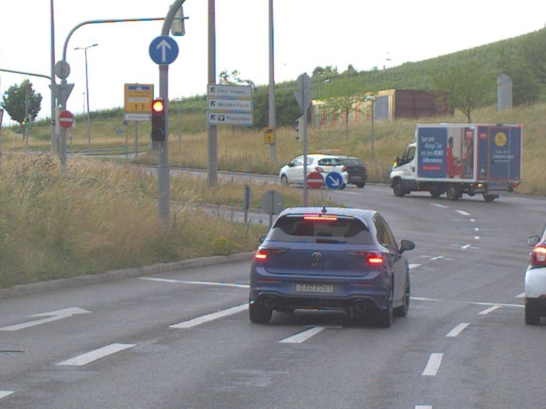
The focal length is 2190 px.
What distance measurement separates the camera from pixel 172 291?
1276 inches

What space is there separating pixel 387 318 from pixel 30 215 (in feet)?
26.3

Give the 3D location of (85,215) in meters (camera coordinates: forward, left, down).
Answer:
(35.62, 3.05, 0.19)

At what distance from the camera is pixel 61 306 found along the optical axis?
28550 millimetres

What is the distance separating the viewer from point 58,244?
112 feet

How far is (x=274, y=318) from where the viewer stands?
27.1 m

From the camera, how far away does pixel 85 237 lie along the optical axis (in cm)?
3568

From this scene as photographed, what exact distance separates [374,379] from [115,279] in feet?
55.9

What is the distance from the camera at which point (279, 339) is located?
2357 centimetres

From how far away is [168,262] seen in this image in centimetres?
3901

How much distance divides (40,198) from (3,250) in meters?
5.59

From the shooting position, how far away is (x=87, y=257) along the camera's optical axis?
3467cm

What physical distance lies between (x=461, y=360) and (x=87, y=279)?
13.2 m

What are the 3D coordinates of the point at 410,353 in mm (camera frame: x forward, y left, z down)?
(21888, -1373, 1480)

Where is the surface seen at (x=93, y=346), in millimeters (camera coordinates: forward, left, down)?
(21584, 1775, 1393)

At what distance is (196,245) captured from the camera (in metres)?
41.3
